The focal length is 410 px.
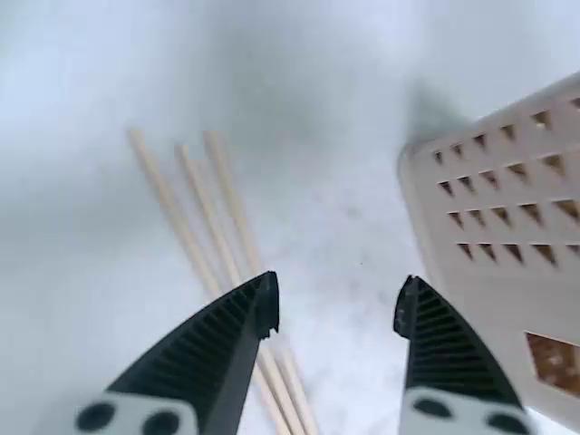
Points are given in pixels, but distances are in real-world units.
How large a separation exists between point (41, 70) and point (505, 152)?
0.21 metres

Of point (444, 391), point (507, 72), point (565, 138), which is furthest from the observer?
point (507, 72)

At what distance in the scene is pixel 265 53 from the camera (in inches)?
8.70

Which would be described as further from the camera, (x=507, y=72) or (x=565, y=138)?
(x=507, y=72)

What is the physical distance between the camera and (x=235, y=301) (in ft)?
0.38

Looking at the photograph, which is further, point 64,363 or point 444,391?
point 64,363

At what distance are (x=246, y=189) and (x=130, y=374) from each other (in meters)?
0.14

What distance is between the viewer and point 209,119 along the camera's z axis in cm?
21.0

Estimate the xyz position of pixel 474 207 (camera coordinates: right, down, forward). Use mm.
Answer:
(80, -5, 188)

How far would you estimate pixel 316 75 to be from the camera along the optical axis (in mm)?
227

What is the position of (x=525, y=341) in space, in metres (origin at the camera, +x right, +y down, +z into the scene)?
(0.099, 0.054, 0.180)

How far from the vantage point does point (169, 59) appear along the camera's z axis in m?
0.21

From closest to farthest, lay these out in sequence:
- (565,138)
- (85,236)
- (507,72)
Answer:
(565,138), (85,236), (507,72)

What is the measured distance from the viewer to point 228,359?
3.68 inches

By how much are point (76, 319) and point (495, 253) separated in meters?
0.19

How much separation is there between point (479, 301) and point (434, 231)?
4.3 cm

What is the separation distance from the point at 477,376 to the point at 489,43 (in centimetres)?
24.5

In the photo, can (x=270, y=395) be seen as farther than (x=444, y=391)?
Yes

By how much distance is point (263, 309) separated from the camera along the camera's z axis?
12.0cm

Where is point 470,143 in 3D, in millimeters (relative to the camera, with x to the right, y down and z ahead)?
(76, -33, 181)

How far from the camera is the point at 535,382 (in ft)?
0.59

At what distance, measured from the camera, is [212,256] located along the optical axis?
0.20m

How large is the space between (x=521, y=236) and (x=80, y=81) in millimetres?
210
